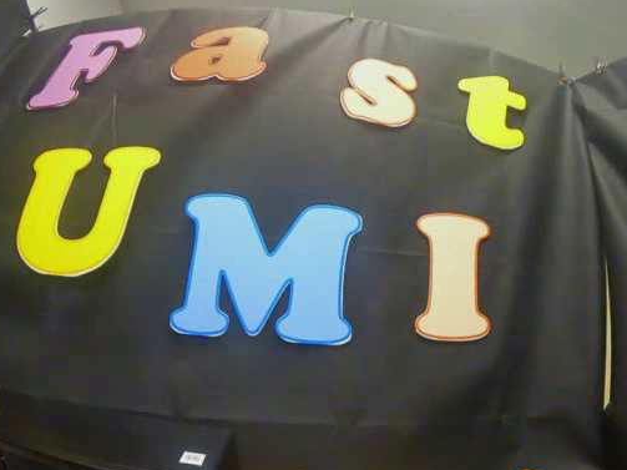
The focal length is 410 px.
Q1. does the spot at (601,119) sit further than 0.3 m away from the lens
A1. yes

Q2. Tell me the distance between the spot at (283,47) and the spot at (360,414). [metres]
A2. About 0.900 m.

Q3. Checking: how far is the spot at (478,110) from the spot at (466,340) in metres?
A3. I get 0.599 m.

Q4. Distance of the spot at (283,47) from the lens in metres?
A4. The spot at (283,47) sits about 0.844 m away.

Q5. Say whether the spot at (360,414) is located less than 0.4 m from the camera that shot this.
A5. no

Q6. How far from the camera would you say the spot at (478,110) is in metres?
A6. Roughly 0.842 m from the viewpoint.

